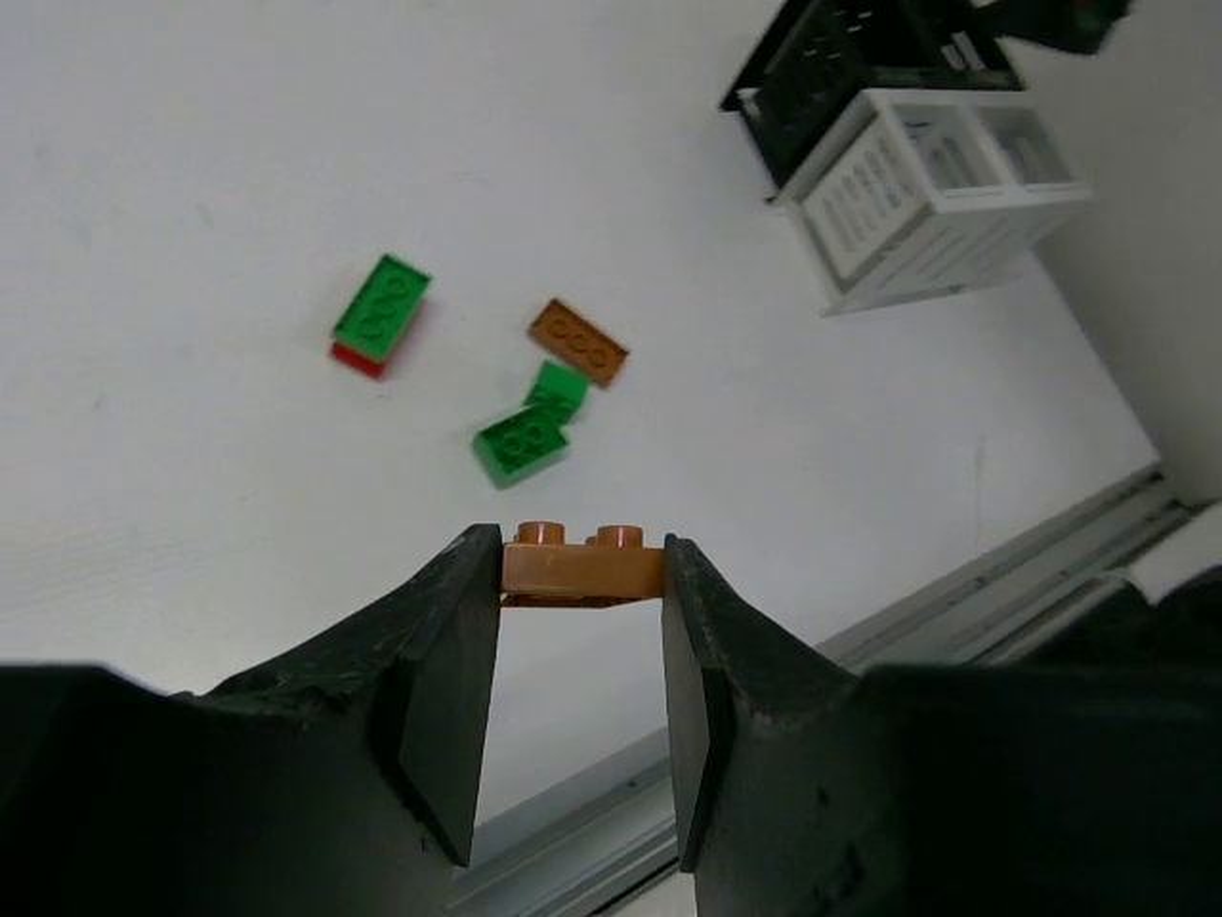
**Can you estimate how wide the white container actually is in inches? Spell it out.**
eight inches

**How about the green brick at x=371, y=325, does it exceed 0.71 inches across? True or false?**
true

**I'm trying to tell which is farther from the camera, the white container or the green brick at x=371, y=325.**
the white container

